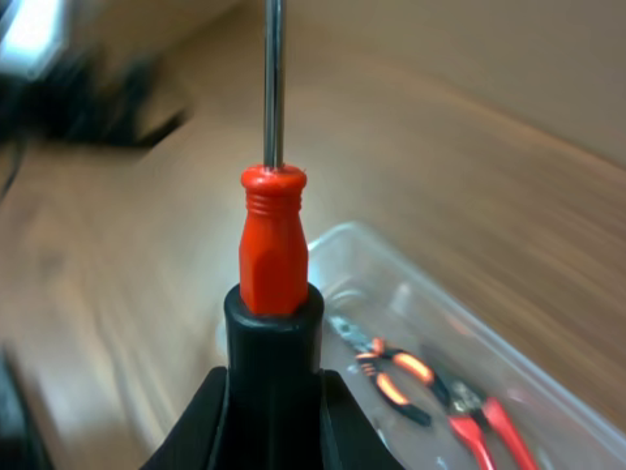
<question>How far is the spot at pixel (331, 180) from where the picture was taken? Reply in plain English.</question>
<answer>Looks like 620 millimetres.</answer>
<question>I need the actual distance from the spot at pixel (485, 50) to the spot at pixel (304, 110), not the on-screen one. Reply in plain English.</question>
<answer>Approximately 279 millimetres.</answer>
<question>Estimate depth: the spot at pixel (601, 321). Reply in plain English.</question>
<answer>Its depth is about 470 millimetres.</answer>
